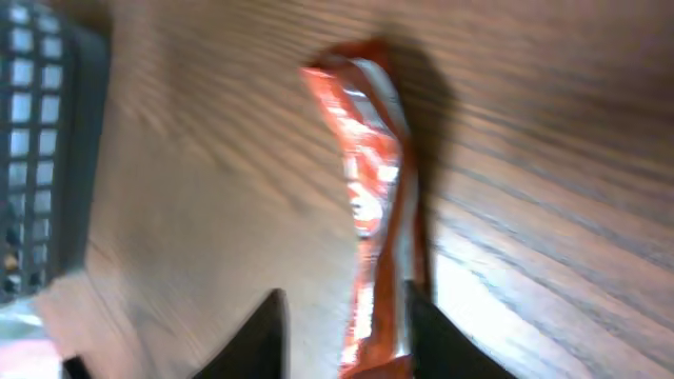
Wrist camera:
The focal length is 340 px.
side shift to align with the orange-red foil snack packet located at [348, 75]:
Right by 0.6 cm.
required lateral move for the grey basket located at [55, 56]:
Left.
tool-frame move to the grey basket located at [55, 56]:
Left by 27.7 cm / up by 5.1 cm / forward by 28.4 cm.
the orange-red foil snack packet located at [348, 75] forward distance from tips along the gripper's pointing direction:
8.7 cm.
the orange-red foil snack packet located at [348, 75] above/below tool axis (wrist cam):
Up by 5.4 cm.
